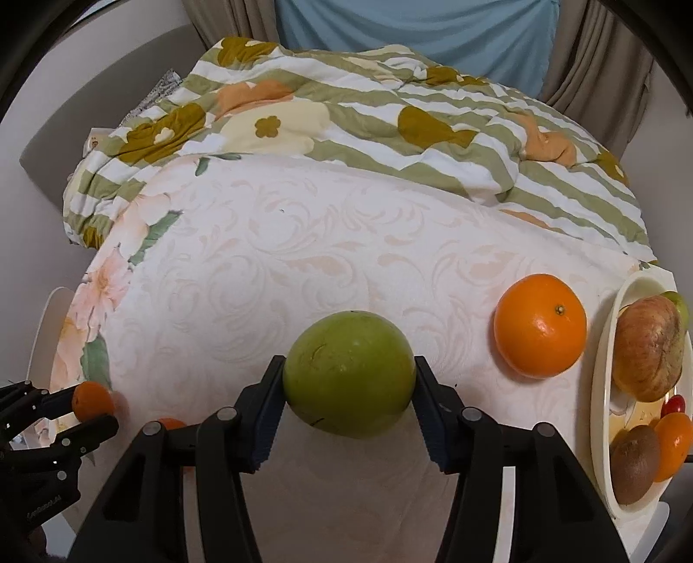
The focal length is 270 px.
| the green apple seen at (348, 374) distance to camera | 0.090 meters |
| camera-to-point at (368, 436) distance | 0.098 meters |
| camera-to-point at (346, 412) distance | 0.090 meters |
